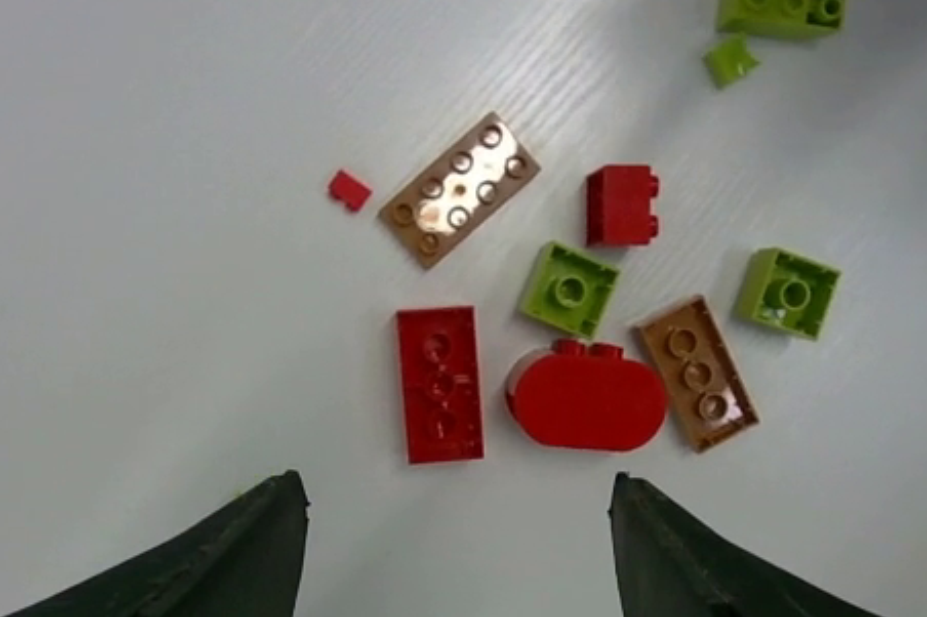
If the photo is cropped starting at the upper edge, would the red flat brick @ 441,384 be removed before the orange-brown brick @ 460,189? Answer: no
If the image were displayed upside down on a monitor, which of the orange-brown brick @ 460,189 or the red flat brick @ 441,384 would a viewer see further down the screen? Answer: the orange-brown brick
